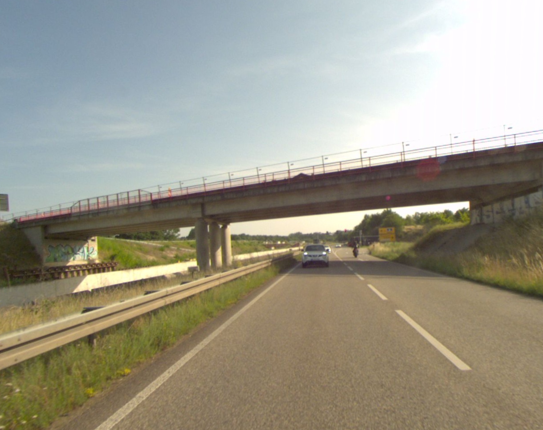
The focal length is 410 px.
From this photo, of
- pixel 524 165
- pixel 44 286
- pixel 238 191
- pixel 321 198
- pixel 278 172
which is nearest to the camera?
pixel 524 165

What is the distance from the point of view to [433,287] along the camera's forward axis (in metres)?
13.7

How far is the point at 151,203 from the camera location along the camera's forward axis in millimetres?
45916

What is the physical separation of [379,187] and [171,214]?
24.4 m

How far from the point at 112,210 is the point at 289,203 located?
24.1 meters

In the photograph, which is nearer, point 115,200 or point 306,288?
point 306,288

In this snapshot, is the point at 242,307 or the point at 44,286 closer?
the point at 242,307

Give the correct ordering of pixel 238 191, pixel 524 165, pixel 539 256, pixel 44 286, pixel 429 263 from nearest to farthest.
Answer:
pixel 539 256 < pixel 429 263 < pixel 524 165 < pixel 238 191 < pixel 44 286

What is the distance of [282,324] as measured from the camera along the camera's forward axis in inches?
329

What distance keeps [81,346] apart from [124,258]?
81634 mm

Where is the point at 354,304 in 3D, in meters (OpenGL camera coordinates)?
(2.27, -2.42, -10.62)

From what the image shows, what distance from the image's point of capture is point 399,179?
30226 millimetres

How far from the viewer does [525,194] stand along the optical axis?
2840cm

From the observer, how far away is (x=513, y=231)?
817 inches

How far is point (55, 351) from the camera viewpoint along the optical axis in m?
4.77

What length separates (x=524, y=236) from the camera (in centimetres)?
1899

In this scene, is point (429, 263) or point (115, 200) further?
point (115, 200)

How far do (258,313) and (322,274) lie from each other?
11.5m

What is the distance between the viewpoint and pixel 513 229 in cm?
2179

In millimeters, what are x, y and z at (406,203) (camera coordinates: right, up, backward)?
(12806, 1087, -36967)

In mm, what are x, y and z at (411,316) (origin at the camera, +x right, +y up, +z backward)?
(3165, -2261, -8660)

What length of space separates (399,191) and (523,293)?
66.3ft

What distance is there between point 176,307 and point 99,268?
2718 inches
